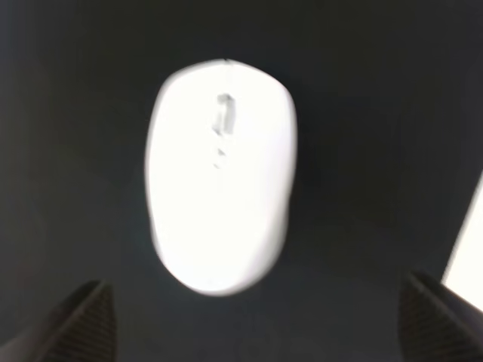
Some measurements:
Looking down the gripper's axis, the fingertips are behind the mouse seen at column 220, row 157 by 4 in.
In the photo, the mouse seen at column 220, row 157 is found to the left of the gripper.
